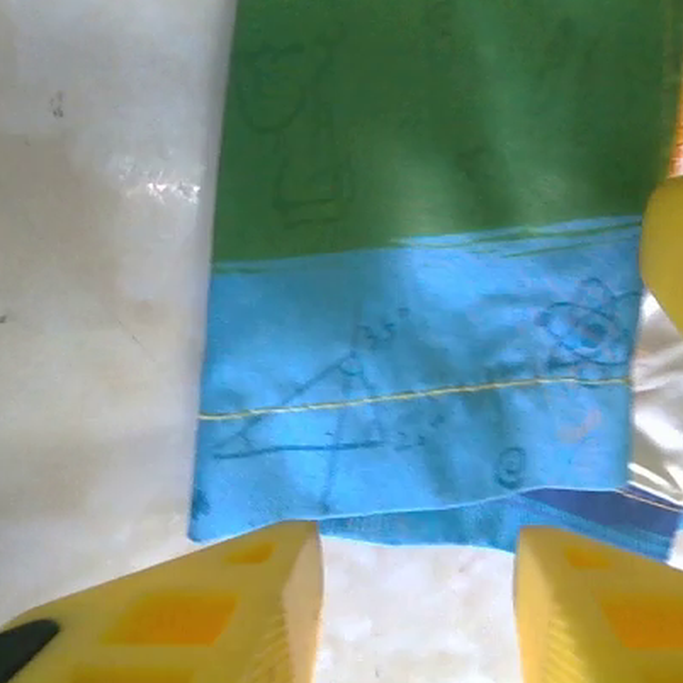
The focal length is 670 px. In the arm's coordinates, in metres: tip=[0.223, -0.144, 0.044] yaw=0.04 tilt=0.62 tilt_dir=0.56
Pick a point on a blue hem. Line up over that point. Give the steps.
Blue hem: pixel (425, 428)
Where the gripper would land: (358, 506)
Error right in the picture ≈ 0.011 m
Error up in the picture ≈ 0.012 m
Picture right, in the arm's axes = (cos(yaw), sin(yaw)) = (cos(0.04), sin(0.04)) = (0.999, 0.040)
Picture up, in the arm's axes = (-sin(yaw), cos(yaw)) = (-0.040, 0.999)
Move = error right · picture right + error up · picture up = 0.011 · (0.999, 0.040) + 0.012 · (-0.040, 0.999) = (0.011, 0.012) m
Target = tip + move = (0.223, -0.144) + (0.011, 0.012) = (0.234, -0.132) m
Distance to move = √(0.011² + 0.012²) = 0.016 m
Lined up already (within 0.02 m)? 0.016 < 0.02, so yes
